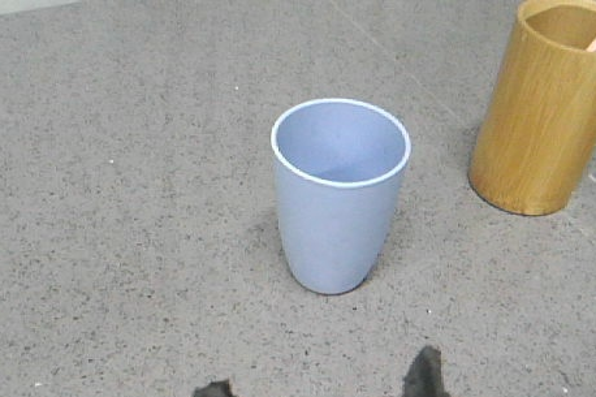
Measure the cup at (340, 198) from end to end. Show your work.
Physical size ≈ 11.9 cm
Edges: (340, 99), (340, 292)
Size in the image = 292 - 99 = 193 px
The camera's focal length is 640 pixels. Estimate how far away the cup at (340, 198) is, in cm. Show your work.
Distance from the camera = focal length × physical size / size in the image = 640 × 11.9 / 193 = 39.5 cm
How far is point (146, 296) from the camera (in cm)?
41.0
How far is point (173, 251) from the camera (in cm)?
43.7
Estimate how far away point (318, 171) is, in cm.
41.2
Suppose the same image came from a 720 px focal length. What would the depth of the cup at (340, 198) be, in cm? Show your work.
Distance from the camera = focal length × physical size / size in the image = 720 × 11.9 / 193 = 44.4 cm
